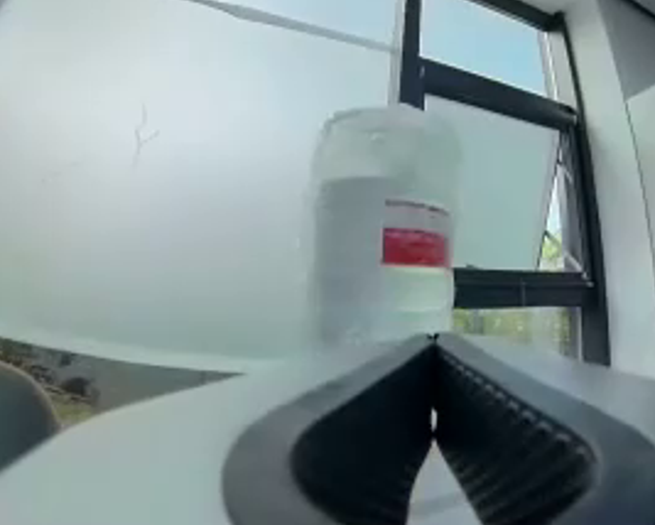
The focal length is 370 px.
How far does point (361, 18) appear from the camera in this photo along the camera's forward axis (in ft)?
4.204

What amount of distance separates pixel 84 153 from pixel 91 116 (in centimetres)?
12.2

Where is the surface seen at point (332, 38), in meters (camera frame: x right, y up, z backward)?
(-0.017, 0.837, -1.243)

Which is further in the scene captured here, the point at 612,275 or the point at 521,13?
the point at 521,13

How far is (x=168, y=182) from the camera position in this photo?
1119 millimetres

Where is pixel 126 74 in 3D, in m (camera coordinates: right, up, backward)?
(-0.697, 0.566, -1.104)

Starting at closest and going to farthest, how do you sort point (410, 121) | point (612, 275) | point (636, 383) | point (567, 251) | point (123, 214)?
1. point (636, 383)
2. point (410, 121)
3. point (123, 214)
4. point (612, 275)
5. point (567, 251)

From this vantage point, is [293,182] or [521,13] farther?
[521,13]

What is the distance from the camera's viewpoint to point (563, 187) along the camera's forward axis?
143.4 cm

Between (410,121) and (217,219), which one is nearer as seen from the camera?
(410,121)

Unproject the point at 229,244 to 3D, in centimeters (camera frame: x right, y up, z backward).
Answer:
(-29.2, 4.9, -114.4)

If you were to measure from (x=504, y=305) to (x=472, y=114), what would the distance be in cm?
78.1

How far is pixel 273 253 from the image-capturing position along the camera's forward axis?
1.164 m

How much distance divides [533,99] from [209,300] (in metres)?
1.491

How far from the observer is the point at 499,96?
4.299 feet

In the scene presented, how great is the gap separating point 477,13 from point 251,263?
1.544m

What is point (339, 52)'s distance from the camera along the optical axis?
1.242 metres

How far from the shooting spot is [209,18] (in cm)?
116.0

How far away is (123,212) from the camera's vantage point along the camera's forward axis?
1092 millimetres

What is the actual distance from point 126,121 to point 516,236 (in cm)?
146.4

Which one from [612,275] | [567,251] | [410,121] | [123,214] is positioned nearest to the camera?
[410,121]

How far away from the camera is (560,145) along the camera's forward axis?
1424 millimetres

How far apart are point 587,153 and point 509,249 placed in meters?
0.601
